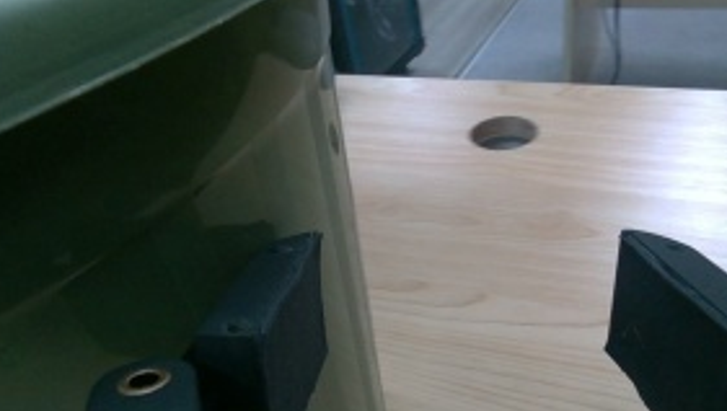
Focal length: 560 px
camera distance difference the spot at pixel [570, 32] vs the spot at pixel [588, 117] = 1.178 metres.
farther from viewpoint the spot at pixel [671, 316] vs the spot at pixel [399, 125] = The spot at pixel [399, 125].
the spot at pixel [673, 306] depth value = 0.075 metres.
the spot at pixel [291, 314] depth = 0.080 metres.
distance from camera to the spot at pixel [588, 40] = 1.680 metres.
